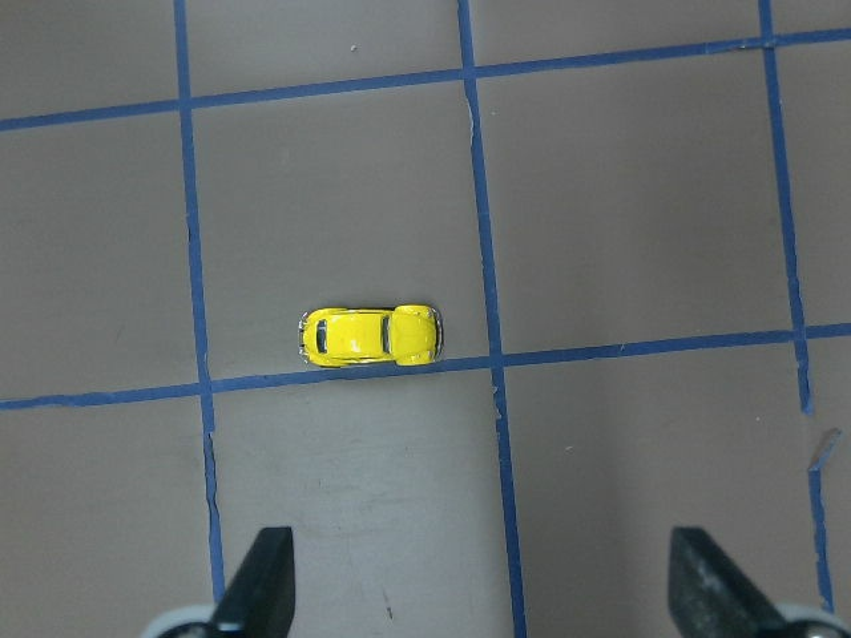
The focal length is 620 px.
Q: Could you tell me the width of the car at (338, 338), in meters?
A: 0.041
